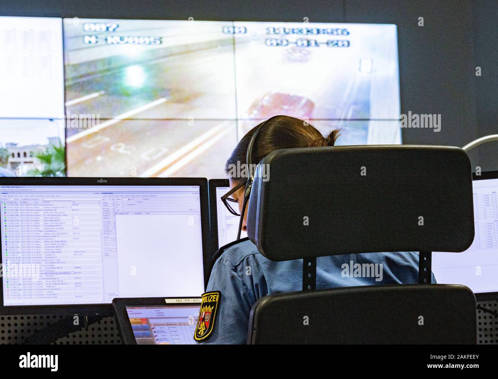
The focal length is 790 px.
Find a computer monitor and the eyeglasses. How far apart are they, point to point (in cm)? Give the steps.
Computer monitor: at (157, 320), depth ≈ 166.2 cm
Eyeglasses: at (231, 199), depth ≈ 154.5 cm
Gap across the image ≈ 30.0 cm
Depth gap = 166.2 − 154.5 = 11.7 cm
Straight-line distance = √(gap across the image² + depth gap²) = √(30.0² + 11.7²) = 32.2 cm
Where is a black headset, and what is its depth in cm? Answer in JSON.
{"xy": [251, 174], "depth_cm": 135.1}
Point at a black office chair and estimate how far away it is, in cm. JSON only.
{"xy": [363, 225], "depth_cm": 114.1}
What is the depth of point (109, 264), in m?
1.712
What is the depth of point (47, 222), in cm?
170.0
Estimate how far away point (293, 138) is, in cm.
141.5
